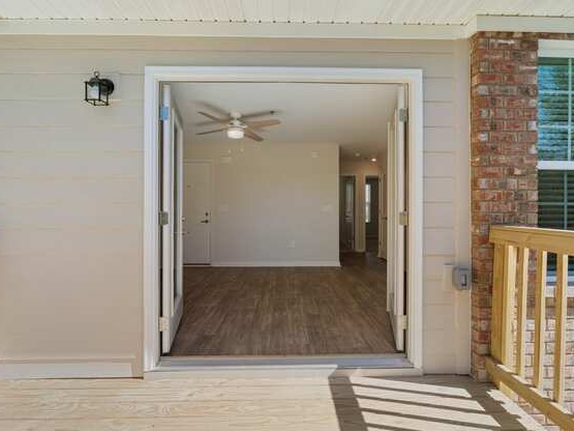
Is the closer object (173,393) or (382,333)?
(173,393)

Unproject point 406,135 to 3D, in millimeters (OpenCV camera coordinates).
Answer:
(881, -588, 2794)

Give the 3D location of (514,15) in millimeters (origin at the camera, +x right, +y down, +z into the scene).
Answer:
(1470, -1292, 2447)

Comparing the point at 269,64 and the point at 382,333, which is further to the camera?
the point at 382,333

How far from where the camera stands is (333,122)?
6.16 metres

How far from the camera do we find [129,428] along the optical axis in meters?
2.04

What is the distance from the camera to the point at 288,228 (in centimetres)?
780

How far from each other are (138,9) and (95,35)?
0.41 meters

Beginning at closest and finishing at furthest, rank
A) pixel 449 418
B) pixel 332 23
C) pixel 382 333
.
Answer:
pixel 449 418, pixel 332 23, pixel 382 333

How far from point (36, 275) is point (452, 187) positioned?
2.92m

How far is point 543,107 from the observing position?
2759 mm

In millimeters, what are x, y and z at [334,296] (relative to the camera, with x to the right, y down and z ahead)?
(614, 1045, 4913)

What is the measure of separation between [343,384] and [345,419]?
40 centimetres

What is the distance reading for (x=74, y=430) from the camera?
2.03m

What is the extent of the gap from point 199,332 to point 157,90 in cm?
202

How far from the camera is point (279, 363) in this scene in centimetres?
270

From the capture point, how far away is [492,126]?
2.53m

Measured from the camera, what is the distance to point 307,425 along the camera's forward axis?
205 centimetres

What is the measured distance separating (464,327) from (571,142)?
1.56 metres

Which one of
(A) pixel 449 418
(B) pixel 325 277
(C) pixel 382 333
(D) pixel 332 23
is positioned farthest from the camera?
(B) pixel 325 277

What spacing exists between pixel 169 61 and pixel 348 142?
5475 mm

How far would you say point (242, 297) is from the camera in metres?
4.87
